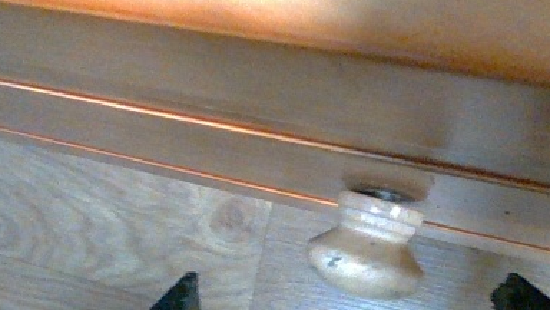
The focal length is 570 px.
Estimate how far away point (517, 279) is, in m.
0.103
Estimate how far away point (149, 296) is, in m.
0.463
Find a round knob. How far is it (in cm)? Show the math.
Location: (367, 246)
Opposite edges: (364, 190), (364, 296)
Size in pixels = 296 − 190 = 106 px
Physical size ≈ 2.1 cm
Distance = focal length × physical size / size in pixels = 570 × 2.1 / 106 = 11.3 cm
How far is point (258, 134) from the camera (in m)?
0.110
